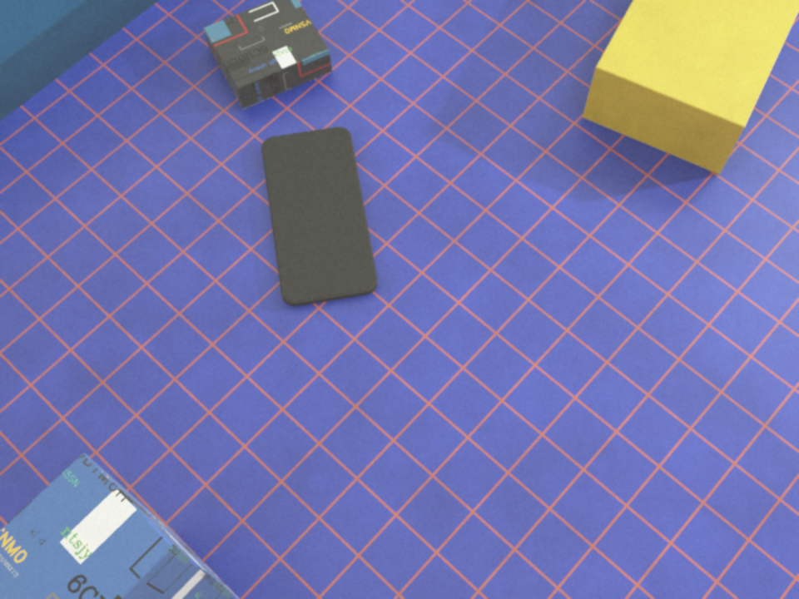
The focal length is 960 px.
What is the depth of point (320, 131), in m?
0.785
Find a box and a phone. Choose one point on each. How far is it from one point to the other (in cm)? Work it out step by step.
Box: pixel (268, 50), depth ≈ 79.5 cm
Phone: pixel (318, 217), depth ≈ 75.1 cm
Gap across the image ≈ 14.8 cm
Depth gap = 79.5 − 75.1 = 4.4 cm
Straight-line distance = √(gap across the image² + depth gap²) = √(14.8² + 4.4²) = 15.4 cm
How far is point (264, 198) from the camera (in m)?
0.769
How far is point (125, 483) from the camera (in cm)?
67.3
